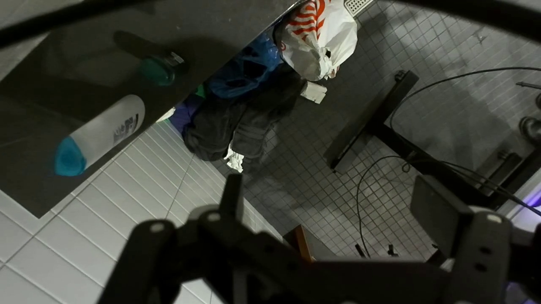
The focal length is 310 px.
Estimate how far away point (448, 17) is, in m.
1.502
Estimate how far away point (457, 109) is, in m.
1.697
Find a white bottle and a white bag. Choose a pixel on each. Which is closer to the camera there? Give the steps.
White bottle: at (93, 139), depth ≈ 38.3 cm
White bag: at (316, 36), depth ≈ 121.9 cm
Compare the depths: 38.3 < 121.9
Closer: white bottle
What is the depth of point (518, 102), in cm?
171.7
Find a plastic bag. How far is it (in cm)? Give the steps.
Pixel: (245, 72)
Edge pixels: (217, 96), (275, 46)
Size in pixels = sqrt((275 - 217)^2 + (96 - 46)^2) = 77 px
Physical size ≈ 34.0 cm
Depth = focal length * physical size / size in pixels = 310 * 34.0 / 77 = 136.9 cm
